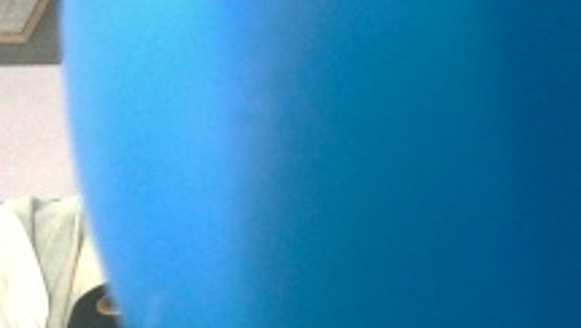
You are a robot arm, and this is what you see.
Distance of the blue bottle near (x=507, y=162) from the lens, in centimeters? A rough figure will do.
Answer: 5
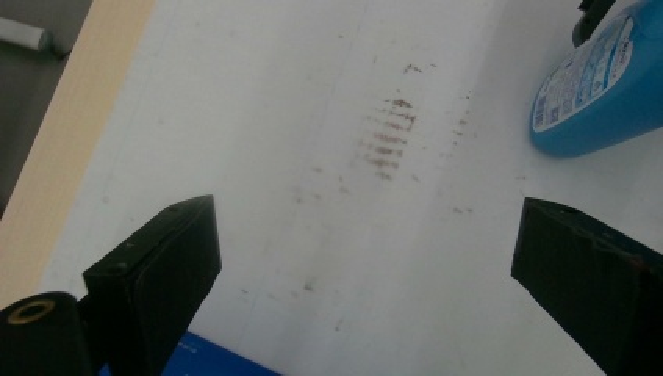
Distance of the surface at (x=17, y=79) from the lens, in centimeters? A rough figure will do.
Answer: 111
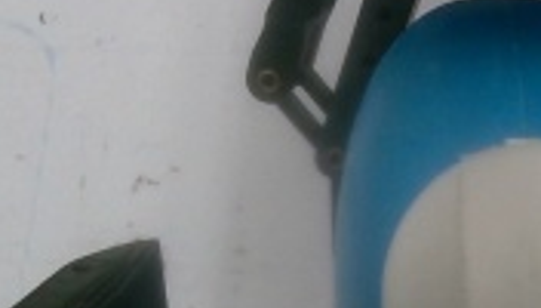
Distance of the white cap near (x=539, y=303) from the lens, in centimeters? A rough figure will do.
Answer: 6
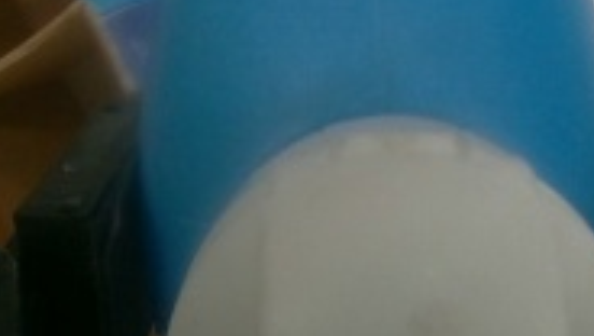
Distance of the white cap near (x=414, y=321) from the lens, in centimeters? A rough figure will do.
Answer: 5
